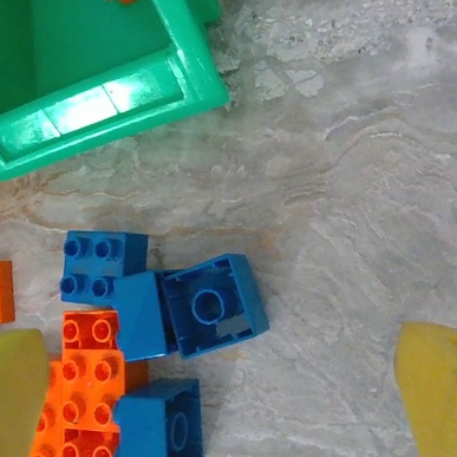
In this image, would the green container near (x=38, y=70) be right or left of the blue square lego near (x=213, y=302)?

Left

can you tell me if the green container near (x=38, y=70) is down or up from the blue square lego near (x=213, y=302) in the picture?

Up

